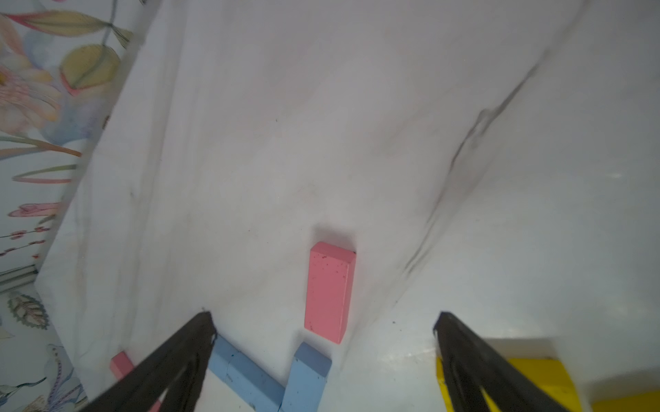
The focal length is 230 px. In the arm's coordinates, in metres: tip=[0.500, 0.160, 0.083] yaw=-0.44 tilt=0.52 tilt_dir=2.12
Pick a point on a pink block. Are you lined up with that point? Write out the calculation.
Pink block: pixel (331, 259)
Going straight down, the gripper lands at: (368, 260)
Error right in the picture ≈ -0.021 m
Error up in the picture ≈ 0.001 m
Picture right, in the arm's axes = (cos(yaw), sin(yaw)) = (cos(-0.44), sin(-0.44)) = (0.905, -0.426)
Picture up, in the arm's axes = (-sin(yaw), cos(yaw)) = (0.426, 0.905)
Move = error right × picture right + error up × picture up = -0.021 × (0.905, -0.426) + 0.001 × (0.426, 0.905) = (-0.019, 0.010) m
Goal = tip + move = (0.500, 0.160) + (-0.019, 0.010) = (0.481, 0.170) m
Distance to move = √((-0.019)² + 0.010²) = 0.021 m
Lined up (within 0.02 m)? 0.021 ≥ 0.02, so no
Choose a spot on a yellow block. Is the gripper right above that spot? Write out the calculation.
Yellow block: pixel (544, 371)
Going straight down, the gripper lands at: (368, 260)
Error right in the picture ≈ 0.095 m
Error up in the picture ≈ -0.035 m
Picture right, in the arm's axes = (cos(yaw), sin(yaw)) = (cos(-0.44), sin(-0.44)) = (0.905, -0.426)
Picture up, in the arm's axes = (-sin(yaw), cos(yaw)) = (0.426, 0.905)
Move = error right × picture right + error up × picture up = 0.095 × (0.905, -0.426) + (-0.035) × (0.426, 0.905) = (0.071, -0.072) m
Goal = tip + move = (0.500, 0.160) + (0.071, -0.072) = (0.571, 0.088) m
Distance to move = √(0.071² + (-0.072)²) = 0.101 m
Lined up (within 0.02 m)? 0.101 ≥ 0.02, so no
